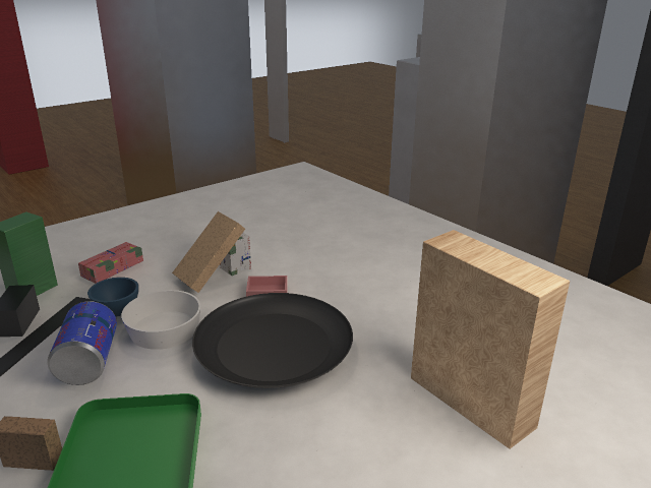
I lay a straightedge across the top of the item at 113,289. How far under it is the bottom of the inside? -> 0.036 m
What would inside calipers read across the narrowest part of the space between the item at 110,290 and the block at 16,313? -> 0.089 m
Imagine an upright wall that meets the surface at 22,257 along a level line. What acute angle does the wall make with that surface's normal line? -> 90 degrees
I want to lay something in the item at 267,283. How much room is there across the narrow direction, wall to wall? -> 0.046 m
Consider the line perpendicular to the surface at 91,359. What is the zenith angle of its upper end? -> 90 degrees
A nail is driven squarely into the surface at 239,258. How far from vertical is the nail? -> 90 degrees
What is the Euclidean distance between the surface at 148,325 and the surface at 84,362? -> 0.155 m
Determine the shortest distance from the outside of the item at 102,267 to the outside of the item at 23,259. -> 0.043 m
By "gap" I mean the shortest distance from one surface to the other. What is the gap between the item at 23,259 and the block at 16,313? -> 0.022 m
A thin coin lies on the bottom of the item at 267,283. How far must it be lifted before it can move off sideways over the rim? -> 0.017 m
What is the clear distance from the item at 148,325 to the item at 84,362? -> 0.008 m
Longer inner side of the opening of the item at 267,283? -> 0.063 m
